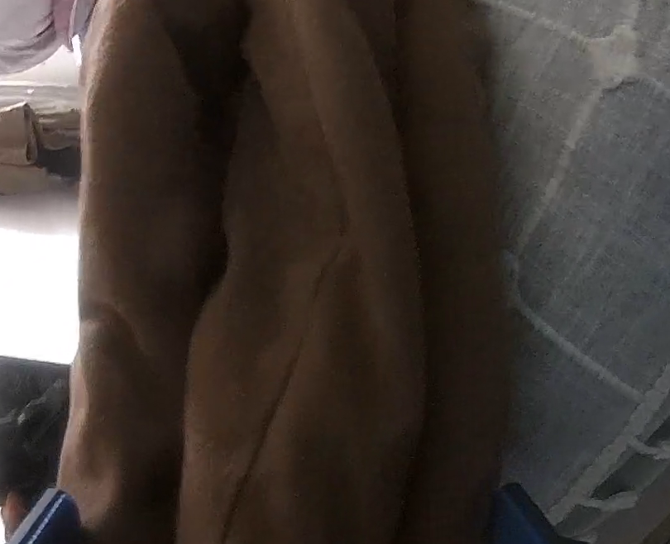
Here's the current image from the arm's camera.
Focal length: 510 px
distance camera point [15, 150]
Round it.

That's 200 centimetres.

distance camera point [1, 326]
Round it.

That's 161 centimetres.

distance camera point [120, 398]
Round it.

That's 10 centimetres.

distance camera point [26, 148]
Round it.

That's 202 centimetres.

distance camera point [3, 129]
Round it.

That's 196 centimetres.

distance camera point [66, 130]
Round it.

That's 217 centimetres.

